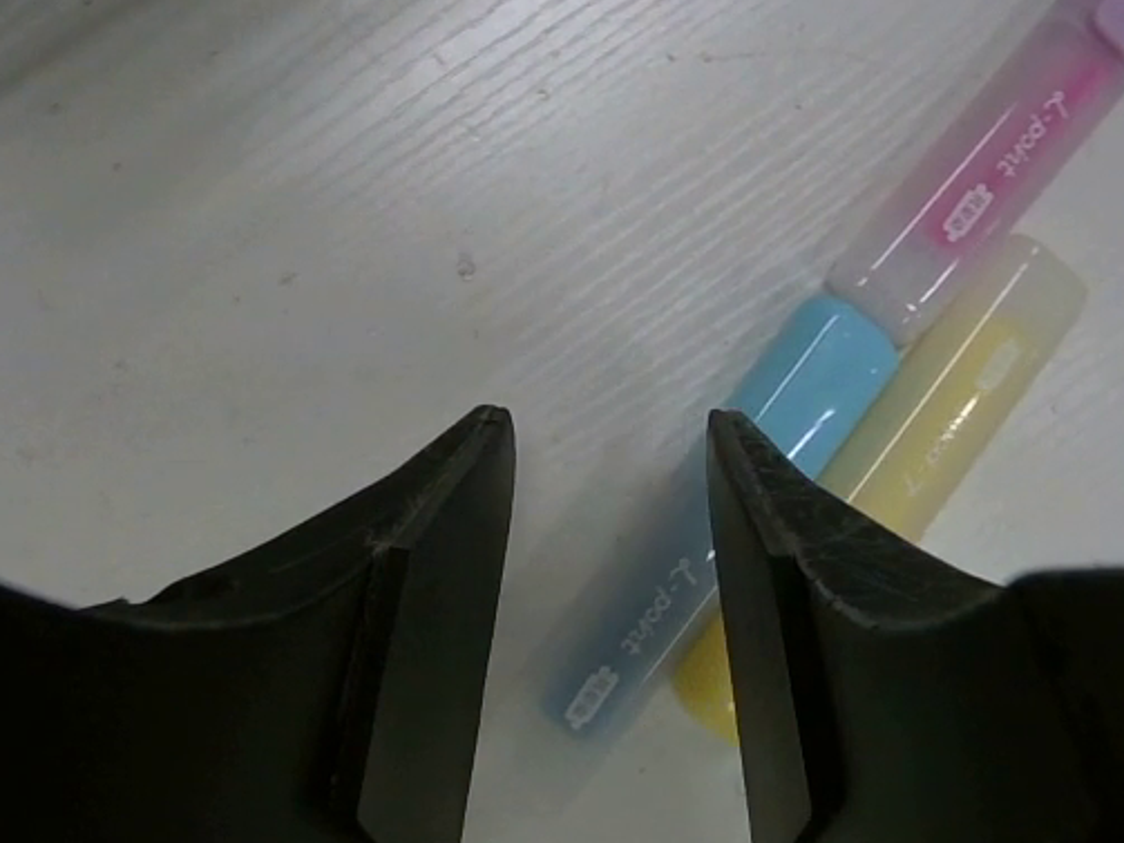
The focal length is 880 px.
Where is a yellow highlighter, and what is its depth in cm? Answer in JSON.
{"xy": [964, 374], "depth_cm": 17.9}
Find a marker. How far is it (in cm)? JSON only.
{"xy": [979, 177], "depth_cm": 17.7}
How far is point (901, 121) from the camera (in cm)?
18.9
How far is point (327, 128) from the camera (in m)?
0.174
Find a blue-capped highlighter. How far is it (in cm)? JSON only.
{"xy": [821, 374], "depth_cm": 17.6}
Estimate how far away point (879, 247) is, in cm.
18.1
